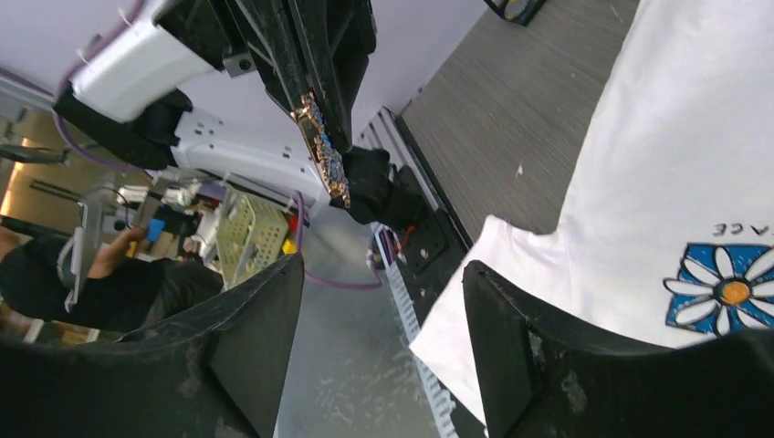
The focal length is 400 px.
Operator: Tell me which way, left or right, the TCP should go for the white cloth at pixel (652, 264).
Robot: right
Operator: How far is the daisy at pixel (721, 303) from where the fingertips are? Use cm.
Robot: approx. 28.0cm
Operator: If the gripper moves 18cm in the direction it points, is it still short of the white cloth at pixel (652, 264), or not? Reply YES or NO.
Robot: NO
